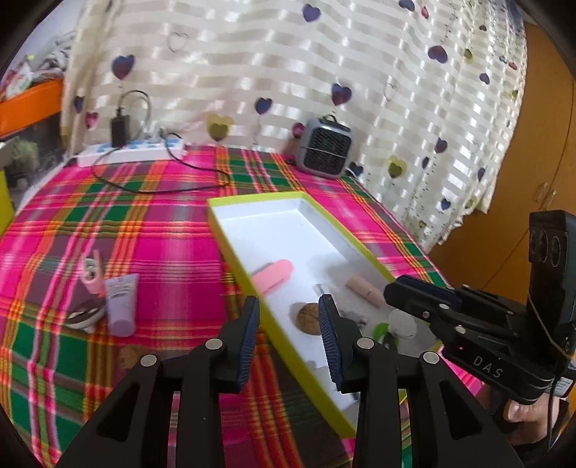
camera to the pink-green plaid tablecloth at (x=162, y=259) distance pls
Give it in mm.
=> 207 mm
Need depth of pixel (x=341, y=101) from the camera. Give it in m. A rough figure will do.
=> 0.48 m
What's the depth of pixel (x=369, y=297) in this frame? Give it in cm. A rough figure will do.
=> 23 cm
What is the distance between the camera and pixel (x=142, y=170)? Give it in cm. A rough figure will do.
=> 33 cm
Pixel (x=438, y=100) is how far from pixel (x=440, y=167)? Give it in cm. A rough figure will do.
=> 30 cm
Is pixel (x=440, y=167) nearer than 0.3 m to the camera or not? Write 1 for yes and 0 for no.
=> 0
